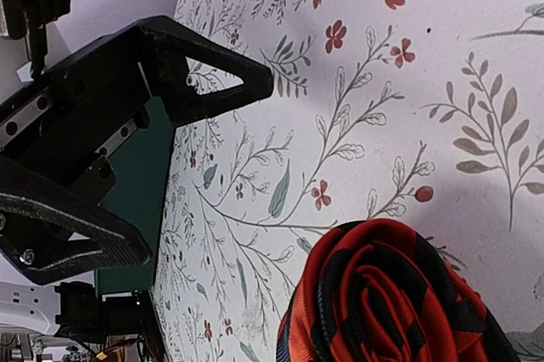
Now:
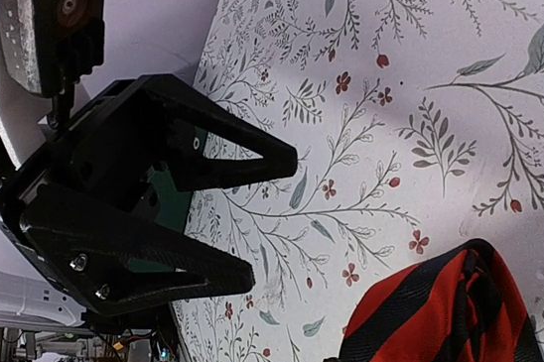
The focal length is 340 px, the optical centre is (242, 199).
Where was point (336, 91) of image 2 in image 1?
[325, 50]
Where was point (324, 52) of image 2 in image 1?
out of view
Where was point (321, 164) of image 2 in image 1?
[308, 156]
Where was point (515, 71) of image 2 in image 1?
out of view
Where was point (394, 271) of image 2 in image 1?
hidden
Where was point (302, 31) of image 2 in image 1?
out of view
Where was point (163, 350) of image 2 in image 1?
[149, 359]
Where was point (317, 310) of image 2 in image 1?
hidden
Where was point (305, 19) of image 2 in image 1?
out of view
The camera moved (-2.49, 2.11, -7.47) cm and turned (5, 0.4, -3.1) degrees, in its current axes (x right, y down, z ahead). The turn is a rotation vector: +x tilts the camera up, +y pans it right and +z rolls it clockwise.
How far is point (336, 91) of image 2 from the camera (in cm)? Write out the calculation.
In image 1: (325, 50)
Lens distortion: too large to triangulate
Depth: about 23.7 cm
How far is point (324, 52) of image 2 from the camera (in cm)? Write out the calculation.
In image 1: out of view, so can't triangulate
Depth: about 25.3 cm
